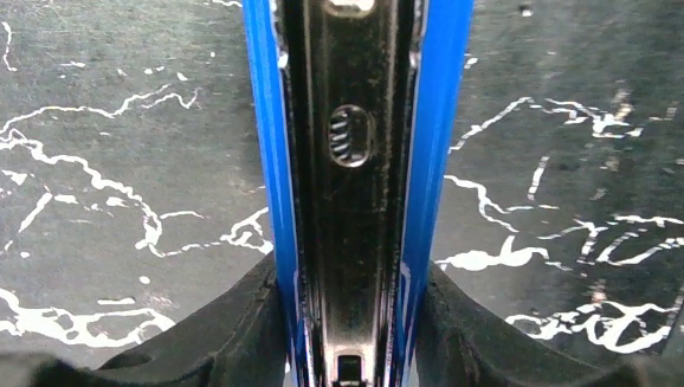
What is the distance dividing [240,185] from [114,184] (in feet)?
0.130

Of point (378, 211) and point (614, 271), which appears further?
point (614, 271)

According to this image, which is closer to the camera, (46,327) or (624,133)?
(624,133)

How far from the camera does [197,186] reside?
0.166 m

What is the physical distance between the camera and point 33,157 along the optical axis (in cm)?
15.8

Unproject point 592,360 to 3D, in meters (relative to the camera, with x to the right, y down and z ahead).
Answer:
(0.108, 0.072, 0.215)

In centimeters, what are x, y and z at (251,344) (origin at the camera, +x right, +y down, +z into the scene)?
(-1.5, 2.5, 8.6)

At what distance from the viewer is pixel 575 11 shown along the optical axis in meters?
0.146

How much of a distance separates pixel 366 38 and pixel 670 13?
130mm

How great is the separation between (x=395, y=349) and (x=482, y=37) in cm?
9.3

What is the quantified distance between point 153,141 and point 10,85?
0.041m

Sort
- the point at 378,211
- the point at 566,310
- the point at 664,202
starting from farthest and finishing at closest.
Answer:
the point at 566,310 → the point at 664,202 → the point at 378,211

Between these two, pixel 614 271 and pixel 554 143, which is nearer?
pixel 554 143

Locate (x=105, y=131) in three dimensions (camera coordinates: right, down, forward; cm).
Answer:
(-7.1, -1.8, 15.6)

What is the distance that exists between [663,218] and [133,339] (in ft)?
0.664

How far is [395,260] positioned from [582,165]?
0.107 metres

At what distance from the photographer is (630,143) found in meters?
0.167

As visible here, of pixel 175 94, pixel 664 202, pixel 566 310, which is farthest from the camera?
pixel 566 310

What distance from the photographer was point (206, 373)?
0.064 metres

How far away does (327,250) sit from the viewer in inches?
3.62

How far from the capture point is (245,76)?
0.492 ft

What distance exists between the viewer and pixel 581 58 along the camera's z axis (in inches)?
6.01

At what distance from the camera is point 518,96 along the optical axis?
0.516 ft
